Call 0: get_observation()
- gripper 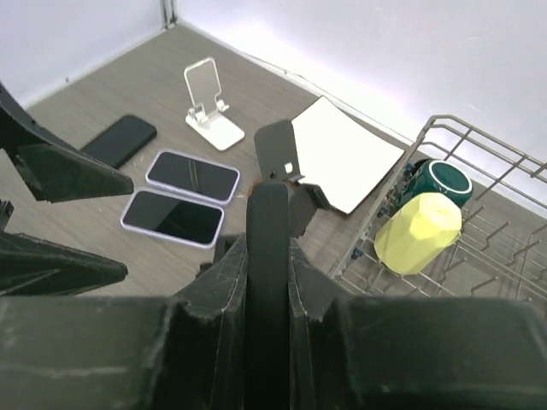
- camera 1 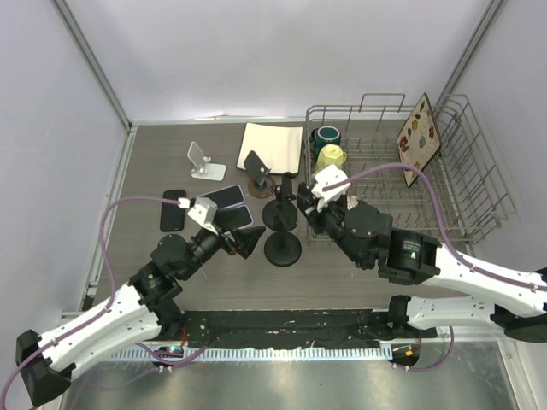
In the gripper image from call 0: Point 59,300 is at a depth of 1.3 inches.
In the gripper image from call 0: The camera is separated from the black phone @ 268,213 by 4.1 inches.
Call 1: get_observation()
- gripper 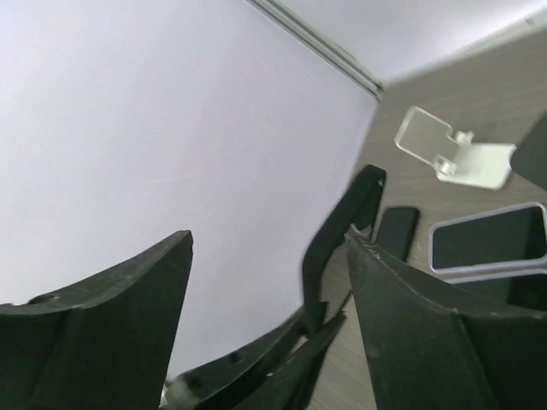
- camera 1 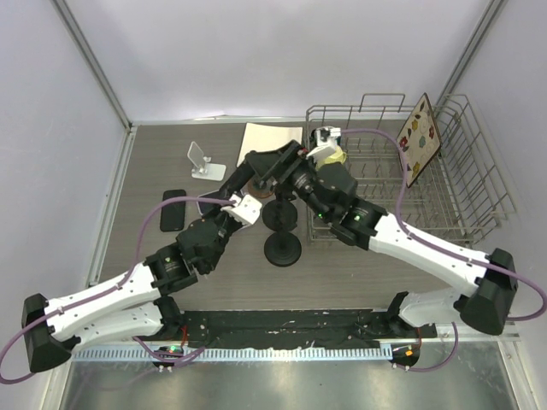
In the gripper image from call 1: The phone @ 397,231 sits 22.2 inches from the camera.
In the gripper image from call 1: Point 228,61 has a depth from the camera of 27.5 inches.
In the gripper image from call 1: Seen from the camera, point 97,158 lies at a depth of 23.8 inches.
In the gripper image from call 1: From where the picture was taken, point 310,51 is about 30.8 inches away.
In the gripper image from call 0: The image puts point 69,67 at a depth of 28.3 inches.
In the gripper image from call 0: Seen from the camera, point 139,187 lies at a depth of 21.9 inches.
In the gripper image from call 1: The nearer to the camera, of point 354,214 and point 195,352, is point 354,214.
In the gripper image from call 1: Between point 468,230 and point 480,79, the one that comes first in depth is point 468,230.
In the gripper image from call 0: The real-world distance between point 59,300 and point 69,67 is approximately 34.0 inches.
